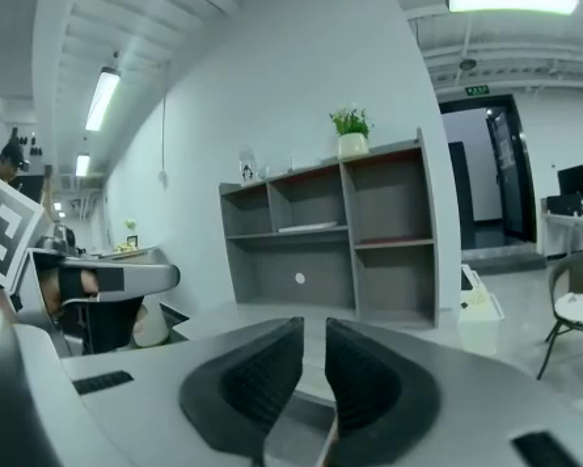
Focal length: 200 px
<question>Is the gap between the camera and the spot at (153, 253) smaller than 1 metre? Reply YES or NO.</question>
<answer>NO</answer>
<question>How far into the scene is the spot at (490, 151), counting from the camera? Reply in plain English.</question>
<answer>In camera coordinates, the spot at (490, 151) has a depth of 1.98 metres.</answer>
<question>depth from camera for the spot at (232, 240)
Reply in plain English.</question>
<answer>From the lens, the spot at (232, 240) is about 0.93 metres away.</answer>
<question>Looking at this photo, would you say the spot at (203, 159) is nearer to the camera than the spot at (140, 172)? Reply YES or NO.</question>
<answer>YES</answer>
<question>Using depth, how far is the spot at (490, 151) from the spot at (311, 100)? Reply in plain English.</question>
<answer>The distance separating the spot at (490, 151) and the spot at (311, 100) is roughly 3.30 metres.</answer>
<question>Measure how far the spot at (153, 138) and the spot at (232, 240) are from each other. Reply in plain English.</question>
<answer>From the spot at (153, 138) to the spot at (232, 240) it is 1.52 metres.</answer>
<question>How far is the spot at (311, 100) from where the picture was taken? Reply in plain English.</question>
<answer>The spot at (311, 100) sits 0.70 metres from the camera.</answer>
<question>What is the direct line distance between the spot at (153, 253) and the spot at (140, 172)? Reply in plain English.</question>
<answer>The spot at (153, 253) and the spot at (140, 172) sit about 0.87 metres from each other.</answer>
